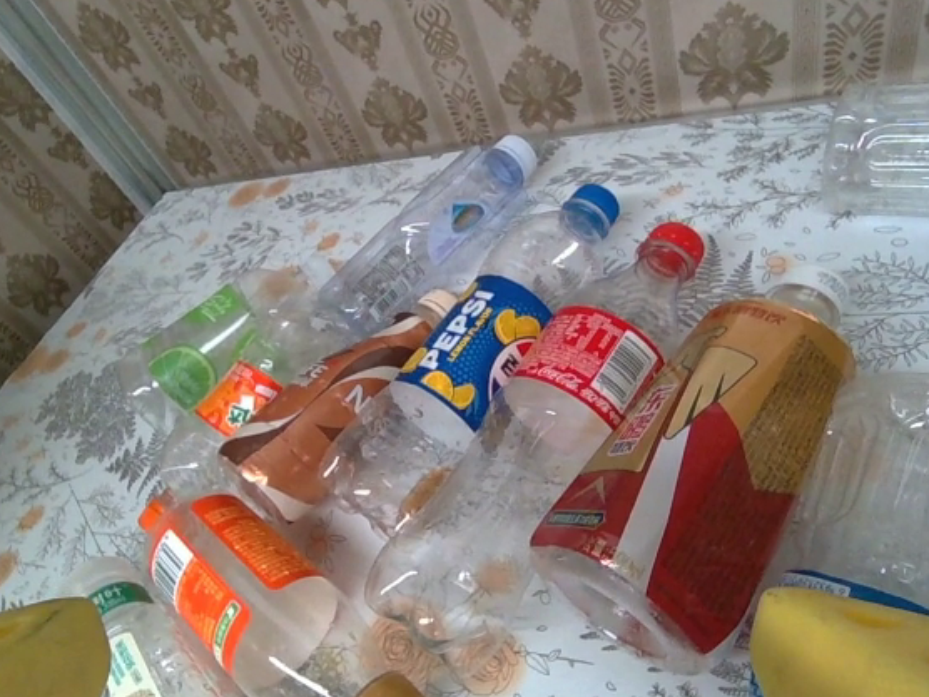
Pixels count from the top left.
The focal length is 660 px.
> Suppose a bug flipped the camera feed horizontally. Would the orange-labelled bottle at [224, 594] then show up to the right or left of the red-labelled bottle at [575, 393]?
right
> If the orange-labelled bottle at [224, 594] is pushed straight away from the Pepsi bottle at [467, 368], which way does the orange-labelled bottle at [224, 594] slide in the image, left or right?
left
